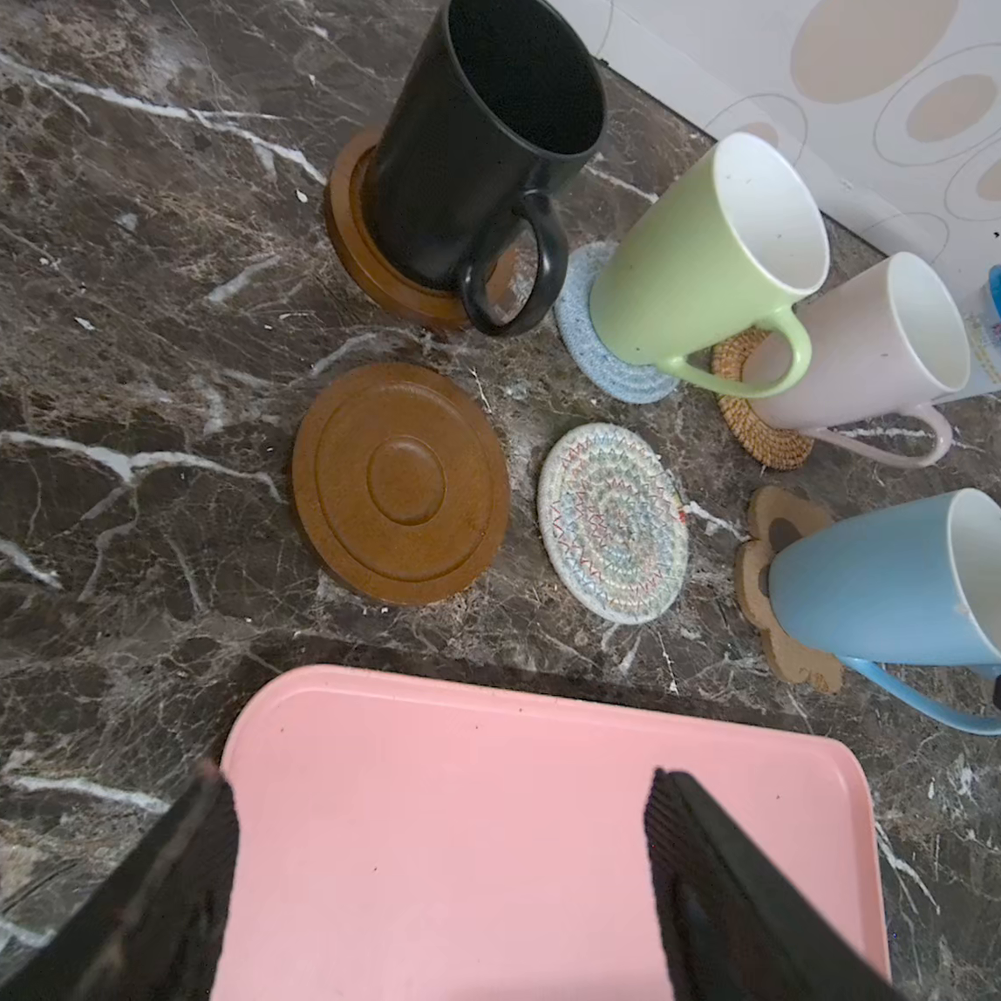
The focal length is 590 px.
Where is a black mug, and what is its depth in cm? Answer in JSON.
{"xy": [491, 123], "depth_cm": 22.0}
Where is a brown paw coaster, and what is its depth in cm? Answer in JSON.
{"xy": [782, 515], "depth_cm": 40.0}
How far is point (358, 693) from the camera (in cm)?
24.4
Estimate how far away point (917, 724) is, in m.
0.417
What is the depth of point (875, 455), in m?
0.366
